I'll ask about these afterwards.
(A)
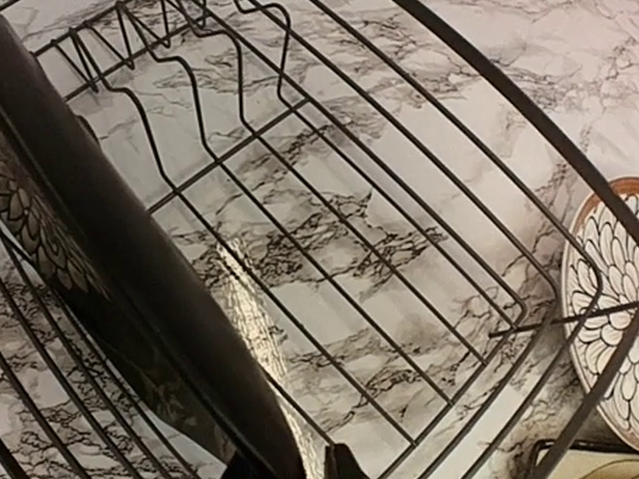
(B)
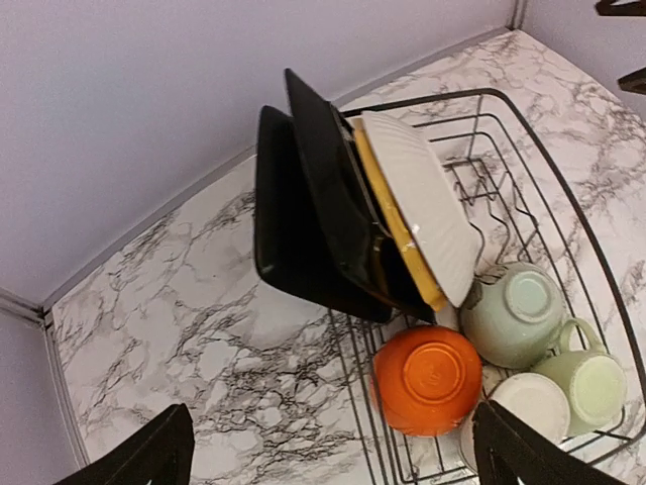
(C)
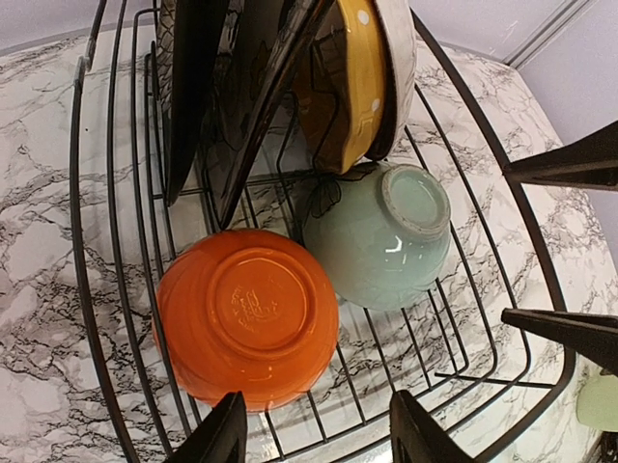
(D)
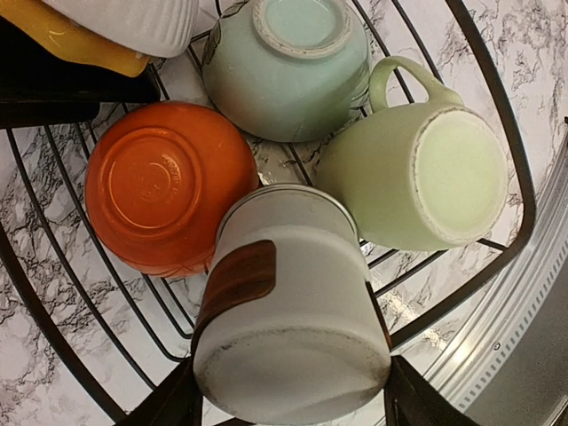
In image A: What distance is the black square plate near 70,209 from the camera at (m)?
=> about 0.066 m
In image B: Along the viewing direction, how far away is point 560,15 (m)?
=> about 0.489 m
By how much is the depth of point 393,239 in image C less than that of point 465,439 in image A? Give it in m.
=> 0.061 m
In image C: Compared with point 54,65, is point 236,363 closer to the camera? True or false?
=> true
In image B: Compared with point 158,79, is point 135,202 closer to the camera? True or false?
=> false
